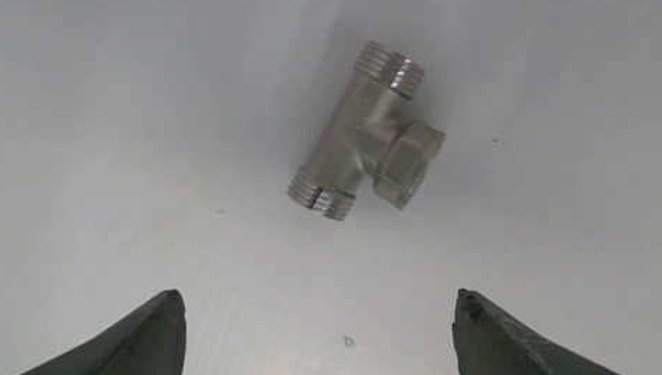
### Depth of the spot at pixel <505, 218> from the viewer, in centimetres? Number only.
19.1

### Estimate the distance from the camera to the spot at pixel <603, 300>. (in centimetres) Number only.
18.9

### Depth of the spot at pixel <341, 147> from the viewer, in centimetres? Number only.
18.0

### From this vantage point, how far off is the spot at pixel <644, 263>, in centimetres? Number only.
18.7

